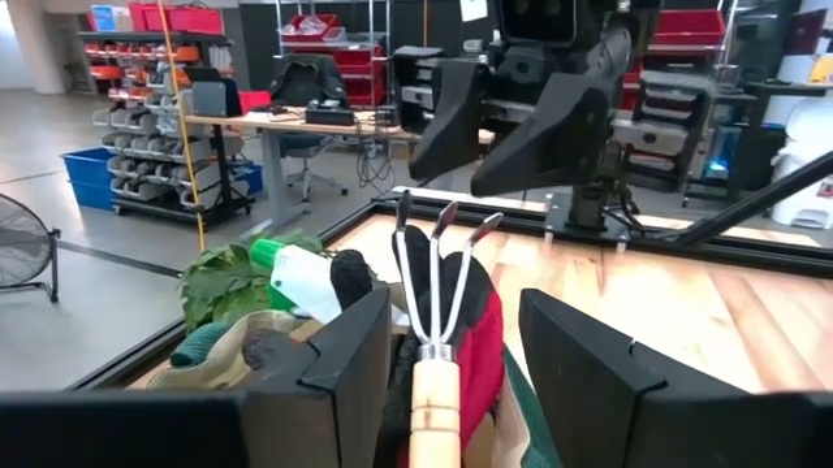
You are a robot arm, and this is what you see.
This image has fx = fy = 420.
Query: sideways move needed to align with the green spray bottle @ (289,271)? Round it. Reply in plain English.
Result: About 8 cm to the left, I think.
